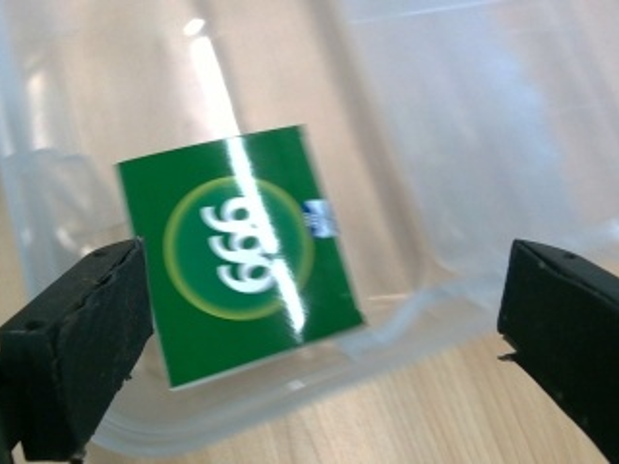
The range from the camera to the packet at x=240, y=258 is 15.8 cm.
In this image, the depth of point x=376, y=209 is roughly 27.0 cm.
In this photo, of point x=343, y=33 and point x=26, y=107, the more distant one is point x=343, y=33.
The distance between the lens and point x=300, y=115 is 27.4 cm.
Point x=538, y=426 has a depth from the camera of 26.1 cm.
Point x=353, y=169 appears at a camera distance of 27.4 cm.
